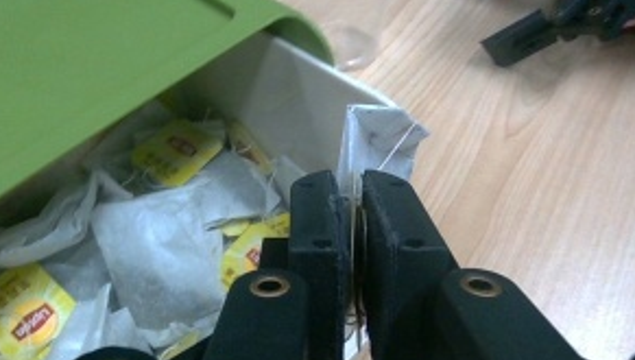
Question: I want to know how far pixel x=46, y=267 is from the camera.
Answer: 166 millimeters

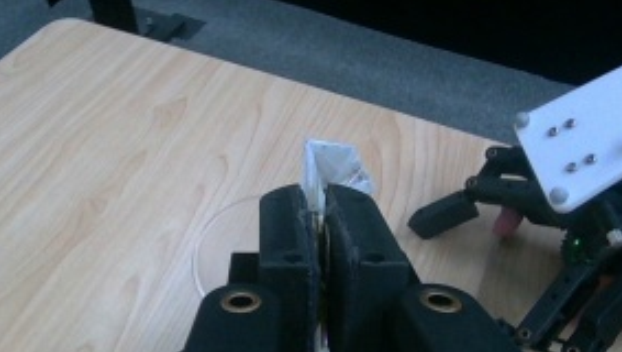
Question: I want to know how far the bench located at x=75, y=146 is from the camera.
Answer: 366 millimeters

